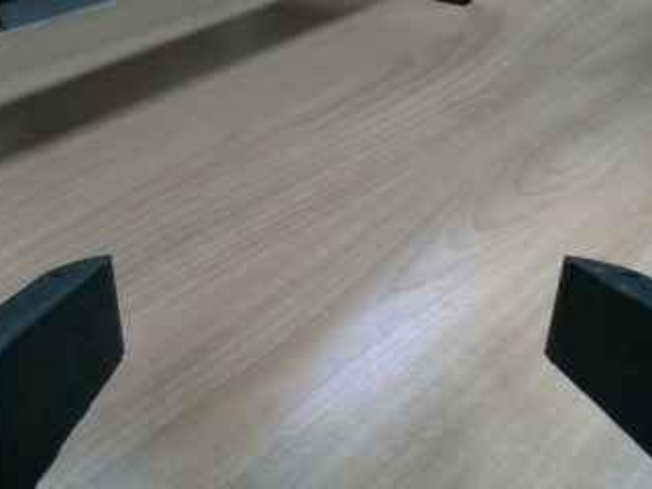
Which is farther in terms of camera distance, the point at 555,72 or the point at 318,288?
the point at 555,72

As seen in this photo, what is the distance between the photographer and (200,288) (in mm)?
216

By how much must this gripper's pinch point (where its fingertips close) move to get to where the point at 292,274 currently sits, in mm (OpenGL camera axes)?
(-17, -7, -107)

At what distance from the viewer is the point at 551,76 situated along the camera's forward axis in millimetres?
364

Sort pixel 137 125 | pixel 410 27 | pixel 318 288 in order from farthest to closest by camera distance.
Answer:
1. pixel 410 27
2. pixel 137 125
3. pixel 318 288

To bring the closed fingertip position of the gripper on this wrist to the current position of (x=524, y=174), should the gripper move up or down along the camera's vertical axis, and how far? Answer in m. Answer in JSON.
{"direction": "up", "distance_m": 0.049}

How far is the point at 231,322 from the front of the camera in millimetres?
200

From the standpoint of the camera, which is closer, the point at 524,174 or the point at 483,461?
the point at 483,461

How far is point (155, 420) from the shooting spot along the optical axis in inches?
6.57

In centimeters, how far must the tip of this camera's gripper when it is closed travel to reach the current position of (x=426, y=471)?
8.7

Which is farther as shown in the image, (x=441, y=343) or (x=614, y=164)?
(x=614, y=164)

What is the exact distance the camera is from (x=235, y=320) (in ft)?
0.659

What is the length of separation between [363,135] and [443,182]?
0.237 ft

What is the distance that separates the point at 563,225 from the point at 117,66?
431 mm

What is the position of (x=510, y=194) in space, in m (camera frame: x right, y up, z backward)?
(0.103, 0.028, -0.259)

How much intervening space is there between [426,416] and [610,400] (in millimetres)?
88

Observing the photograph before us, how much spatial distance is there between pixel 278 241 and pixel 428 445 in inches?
4.88

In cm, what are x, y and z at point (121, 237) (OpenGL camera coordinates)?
(-11.9, 0.4, -24.6)

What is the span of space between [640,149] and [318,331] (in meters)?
0.235

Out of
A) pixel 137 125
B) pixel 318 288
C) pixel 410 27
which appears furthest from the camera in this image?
pixel 410 27

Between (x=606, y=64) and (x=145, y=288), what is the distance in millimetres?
391

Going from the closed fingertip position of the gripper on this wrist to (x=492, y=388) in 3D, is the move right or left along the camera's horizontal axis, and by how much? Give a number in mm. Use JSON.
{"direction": "right", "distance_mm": 64}

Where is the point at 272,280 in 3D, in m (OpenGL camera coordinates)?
(-0.027, -0.018, -0.218)

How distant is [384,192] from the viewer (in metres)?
0.265

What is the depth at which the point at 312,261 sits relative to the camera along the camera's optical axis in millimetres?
226

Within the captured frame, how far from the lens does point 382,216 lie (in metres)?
0.250

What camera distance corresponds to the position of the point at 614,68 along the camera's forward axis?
0.370 m
